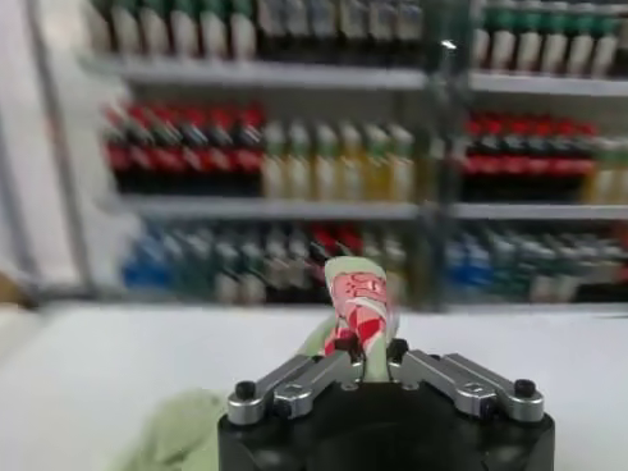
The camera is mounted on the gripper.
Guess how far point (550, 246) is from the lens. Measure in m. 1.33
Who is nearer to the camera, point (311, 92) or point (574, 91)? point (574, 91)
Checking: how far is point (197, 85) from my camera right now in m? 1.38
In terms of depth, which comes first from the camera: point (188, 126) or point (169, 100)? point (188, 126)
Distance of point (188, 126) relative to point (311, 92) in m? 0.42
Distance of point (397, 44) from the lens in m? 1.13
